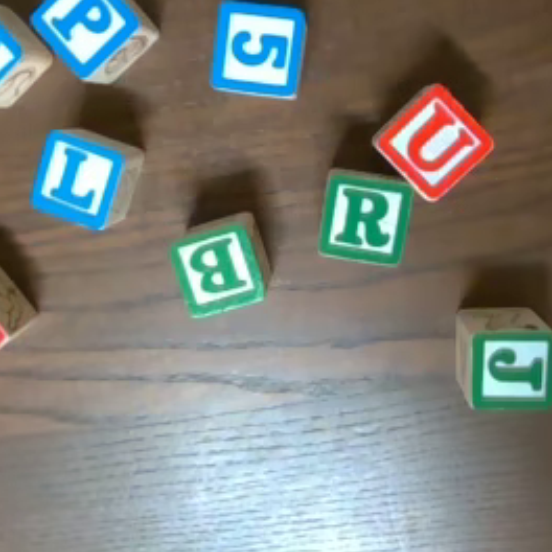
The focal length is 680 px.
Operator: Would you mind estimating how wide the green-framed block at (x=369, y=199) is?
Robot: About 3.0cm
